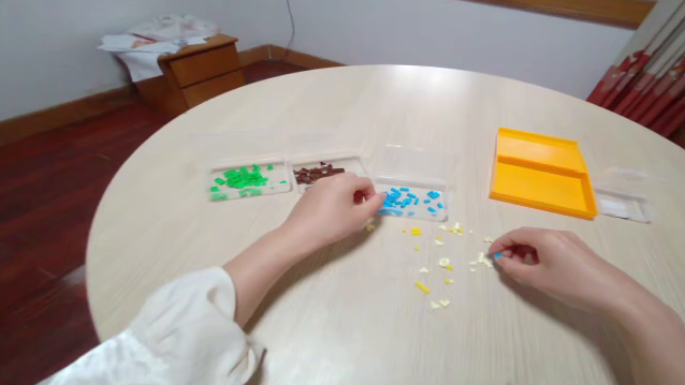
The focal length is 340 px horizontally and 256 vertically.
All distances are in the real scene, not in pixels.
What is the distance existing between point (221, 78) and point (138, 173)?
1.504 metres

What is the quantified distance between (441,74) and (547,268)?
2.085 feet

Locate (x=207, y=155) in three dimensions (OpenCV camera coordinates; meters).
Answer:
(-0.175, -0.067, 0.466)

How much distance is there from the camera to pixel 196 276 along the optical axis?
0.275m

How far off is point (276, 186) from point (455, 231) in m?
0.224

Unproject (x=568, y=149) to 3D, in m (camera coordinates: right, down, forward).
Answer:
(0.352, -0.088, 0.494)

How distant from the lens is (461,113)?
57.5cm

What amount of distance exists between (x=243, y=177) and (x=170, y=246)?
126 mm

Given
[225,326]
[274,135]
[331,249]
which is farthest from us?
[274,135]

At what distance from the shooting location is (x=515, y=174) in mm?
446

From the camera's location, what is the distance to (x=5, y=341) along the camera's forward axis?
1074mm

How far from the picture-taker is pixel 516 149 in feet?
1.604

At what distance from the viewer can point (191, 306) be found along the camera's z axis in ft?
0.813

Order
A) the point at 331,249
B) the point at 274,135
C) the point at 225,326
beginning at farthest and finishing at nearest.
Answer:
the point at 274,135 → the point at 331,249 → the point at 225,326

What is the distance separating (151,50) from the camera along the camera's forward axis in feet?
4.721

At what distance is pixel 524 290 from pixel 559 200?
0.169 m

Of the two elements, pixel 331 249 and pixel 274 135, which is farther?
pixel 274 135

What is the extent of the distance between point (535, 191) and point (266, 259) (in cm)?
34.2

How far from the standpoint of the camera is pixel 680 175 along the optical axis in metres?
0.467

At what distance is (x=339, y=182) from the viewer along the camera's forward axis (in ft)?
1.061

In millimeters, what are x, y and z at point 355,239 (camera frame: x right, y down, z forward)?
(15, 64, 375)

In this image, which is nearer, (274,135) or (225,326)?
(225,326)
